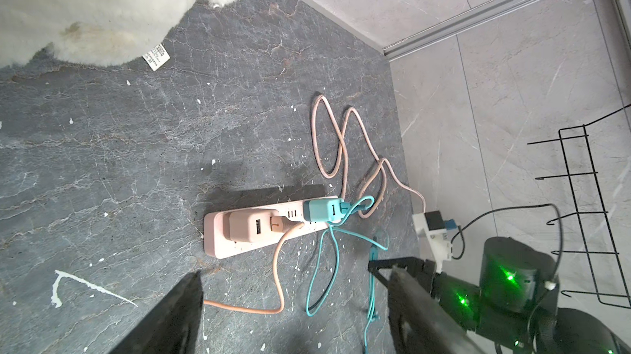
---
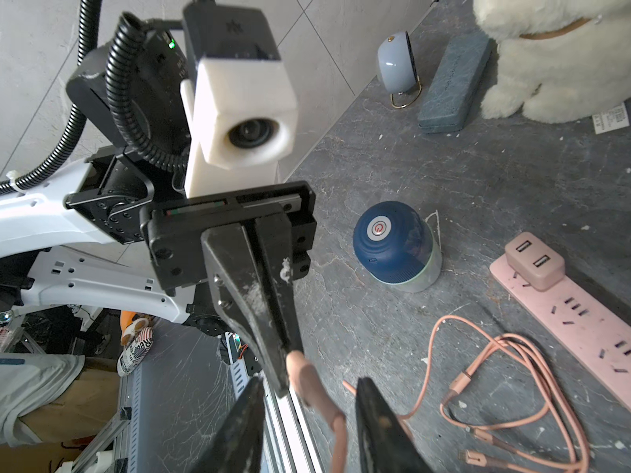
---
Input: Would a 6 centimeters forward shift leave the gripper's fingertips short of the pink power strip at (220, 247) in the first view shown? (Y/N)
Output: Y
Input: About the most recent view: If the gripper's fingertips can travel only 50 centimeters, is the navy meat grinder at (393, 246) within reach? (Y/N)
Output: Y
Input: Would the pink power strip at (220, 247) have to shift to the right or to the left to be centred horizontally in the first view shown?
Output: right
